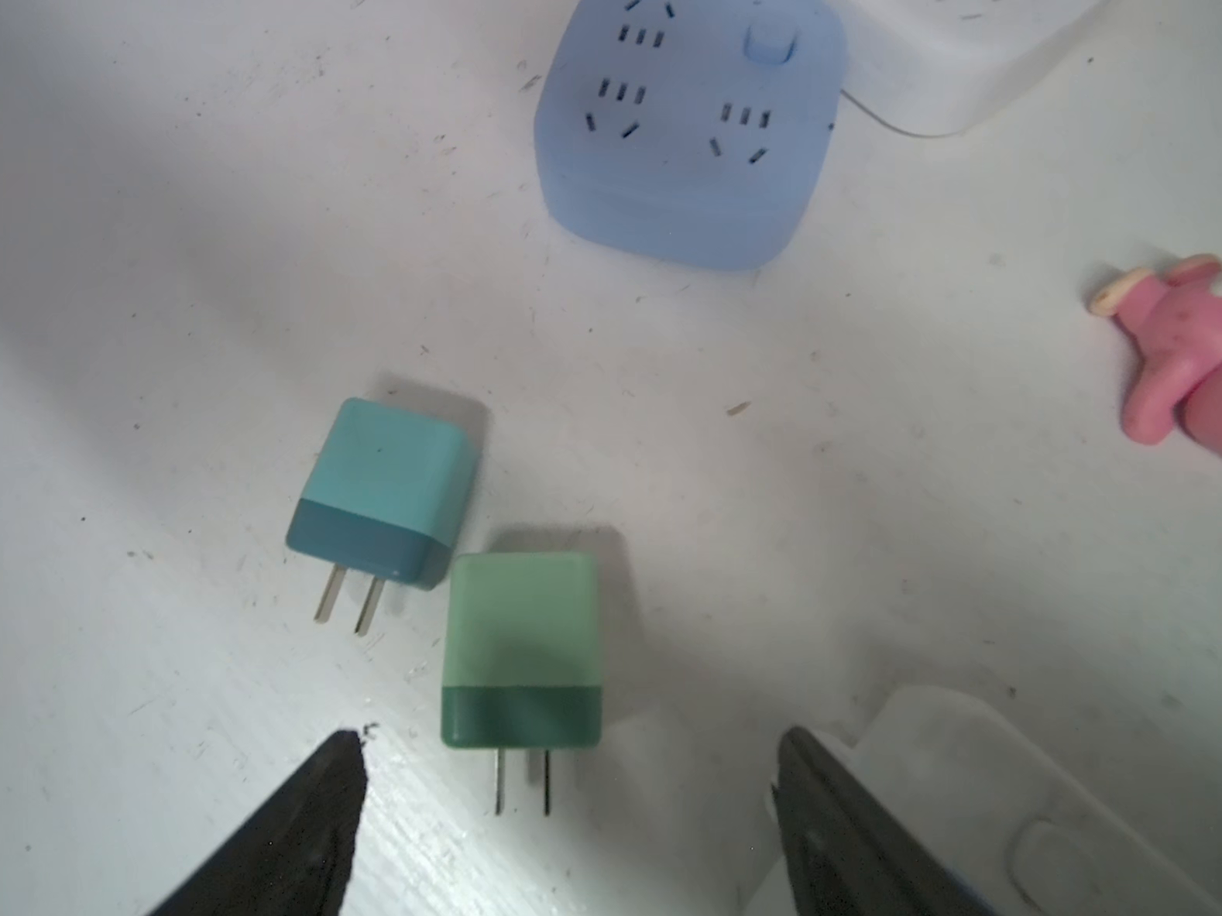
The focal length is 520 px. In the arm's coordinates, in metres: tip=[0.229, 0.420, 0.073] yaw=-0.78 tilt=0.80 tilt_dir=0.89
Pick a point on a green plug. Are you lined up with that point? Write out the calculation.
Green plug: pixel (523, 669)
Going straight down, the gripper lands at: (579, 726)
Offset right in the image ≈ -0.013 m
Offset up in the image ≈ 0.012 m
Image right, in the arm's axes = (cos(yaw), sin(yaw)) = (cos(-0.78), sin(-0.78)) = (0.711, -0.703)
Image up, in the arm's axes = (-sin(yaw), cos(yaw)) = (0.703, 0.711)
Move = offset right × image right + offset up × image up = -0.013 × (0.711, -0.703) + 0.012 × (0.703, 0.711) = (-0.001, 0.018) m
Target = tip + move = (0.229, 0.420) + (-0.001, 0.018) = (0.228, 0.438) m
Length of the move = √((-0.001)² + 0.018²) = 0.018 m
Lined up (within 0.02 m)? 0.018 < 0.02, so yes
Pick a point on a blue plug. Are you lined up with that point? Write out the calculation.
Blue plug: pixel (379, 514)
Going straight down, the gripper lands at: (579, 726)
Offset right in the image ≈ -0.054 m
Offset up in the image ≈ 0.049 m
Image right, in the arm's axes = (cos(yaw), sin(yaw)) = (cos(-0.78), sin(-0.78)) = (0.711, -0.703)
Image up, in the arm's axes = (-sin(yaw), cos(yaw)) = (0.703, 0.711)
Move = offset right × image right + offset up × image up = -0.054 × (0.711, -0.703) + 0.049 × (0.703, 0.711) = (-0.004, 0.073) m
Target = tip + move = (0.229, 0.420) + (-0.004, 0.073) = (0.225, 0.493) m
Length of the move = √((-0.004)² + 0.073²) = 0.073 m
Lined up (within 0.02 m)? 0.073 ≥ 0.02, so no
